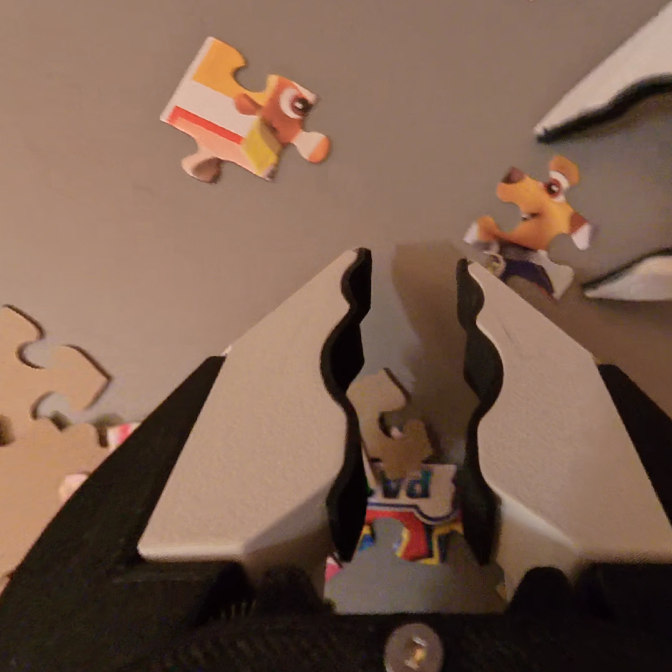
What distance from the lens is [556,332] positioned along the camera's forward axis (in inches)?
3.82

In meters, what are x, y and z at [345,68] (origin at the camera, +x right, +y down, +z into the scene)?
(0.005, -0.091, 0.169)

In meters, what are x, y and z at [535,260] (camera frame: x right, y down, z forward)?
(0.071, -0.027, 0.165)

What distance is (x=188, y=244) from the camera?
0.559 ft

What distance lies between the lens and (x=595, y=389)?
8.2 cm

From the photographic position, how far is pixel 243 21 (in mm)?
170

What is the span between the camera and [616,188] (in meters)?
0.164

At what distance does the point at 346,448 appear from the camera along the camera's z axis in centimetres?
7.9

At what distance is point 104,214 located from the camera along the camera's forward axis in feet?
0.562

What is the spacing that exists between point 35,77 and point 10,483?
0.404ft

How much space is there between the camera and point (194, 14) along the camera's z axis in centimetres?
17.1

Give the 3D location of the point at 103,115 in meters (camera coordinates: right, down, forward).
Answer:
(-0.071, -0.071, 0.172)

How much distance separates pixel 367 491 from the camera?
0.162 meters

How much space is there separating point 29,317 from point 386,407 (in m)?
0.112
